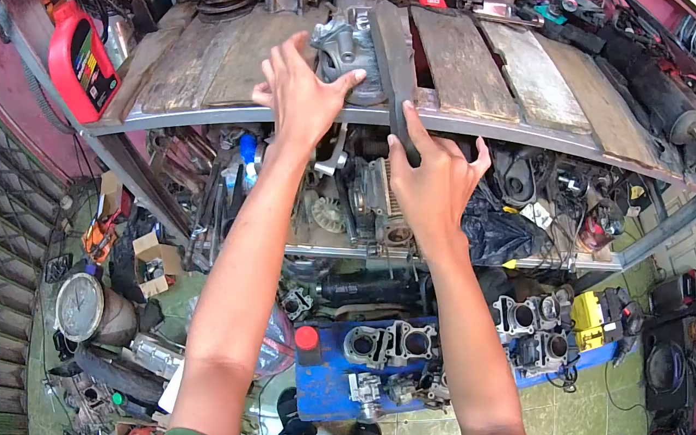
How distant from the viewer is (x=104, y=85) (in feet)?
1.491

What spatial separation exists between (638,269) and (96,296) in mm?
2866

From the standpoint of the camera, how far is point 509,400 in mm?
296

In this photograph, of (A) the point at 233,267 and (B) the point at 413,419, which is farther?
(B) the point at 413,419

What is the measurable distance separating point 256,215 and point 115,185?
62.50 inches

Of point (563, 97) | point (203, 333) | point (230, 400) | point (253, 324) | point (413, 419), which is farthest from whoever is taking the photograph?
point (413, 419)

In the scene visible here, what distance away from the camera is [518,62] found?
23.16 inches

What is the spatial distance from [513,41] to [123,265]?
1.848 metres

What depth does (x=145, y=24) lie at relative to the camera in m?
0.731

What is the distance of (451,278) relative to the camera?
341mm

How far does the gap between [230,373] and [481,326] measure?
0.263 meters

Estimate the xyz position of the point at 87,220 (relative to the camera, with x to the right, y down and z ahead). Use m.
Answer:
(-1.505, -0.032, 1.512)

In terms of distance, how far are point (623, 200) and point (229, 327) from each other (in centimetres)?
218.8

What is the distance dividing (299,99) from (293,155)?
0.219ft

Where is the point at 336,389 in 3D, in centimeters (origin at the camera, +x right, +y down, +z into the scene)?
(-2.9, 45.6, 80.9)

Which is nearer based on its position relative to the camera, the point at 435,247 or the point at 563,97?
the point at 435,247

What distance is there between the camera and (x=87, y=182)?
1.560m

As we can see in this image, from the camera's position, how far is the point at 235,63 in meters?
0.526

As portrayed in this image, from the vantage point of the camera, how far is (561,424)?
1115 mm

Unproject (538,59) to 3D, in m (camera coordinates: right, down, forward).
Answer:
(0.422, -0.365, 0.604)

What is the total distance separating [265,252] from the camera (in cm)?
33.5

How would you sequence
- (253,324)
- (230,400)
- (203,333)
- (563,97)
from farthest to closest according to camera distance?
(563,97)
(253,324)
(203,333)
(230,400)

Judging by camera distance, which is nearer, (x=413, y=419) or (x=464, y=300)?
(x=464, y=300)
